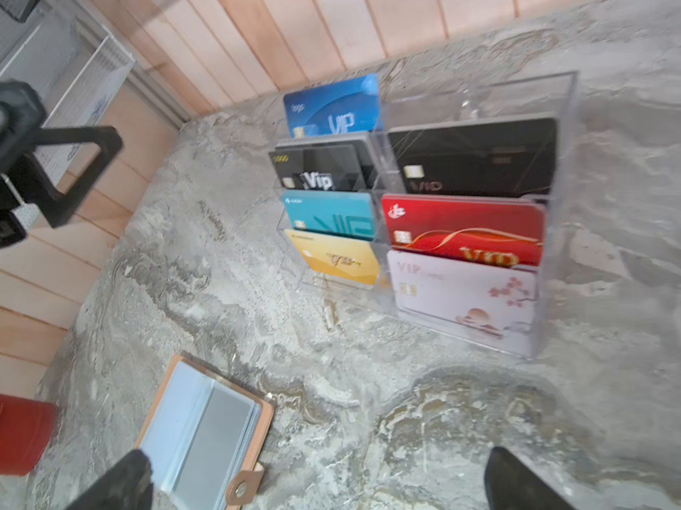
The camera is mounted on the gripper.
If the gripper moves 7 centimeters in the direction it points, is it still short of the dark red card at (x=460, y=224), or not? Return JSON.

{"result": true}

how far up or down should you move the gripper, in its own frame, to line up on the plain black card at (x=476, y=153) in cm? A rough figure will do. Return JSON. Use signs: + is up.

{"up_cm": 6}

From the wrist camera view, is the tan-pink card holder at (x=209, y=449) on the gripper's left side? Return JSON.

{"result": true}

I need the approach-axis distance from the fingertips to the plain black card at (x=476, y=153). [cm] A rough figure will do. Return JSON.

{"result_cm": 12}

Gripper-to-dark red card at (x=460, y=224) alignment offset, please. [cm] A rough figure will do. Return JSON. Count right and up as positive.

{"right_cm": 8, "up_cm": 2}

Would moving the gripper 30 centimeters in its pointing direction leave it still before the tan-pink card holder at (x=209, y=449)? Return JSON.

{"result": false}

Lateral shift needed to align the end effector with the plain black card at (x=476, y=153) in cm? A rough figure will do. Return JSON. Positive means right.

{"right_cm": 9}

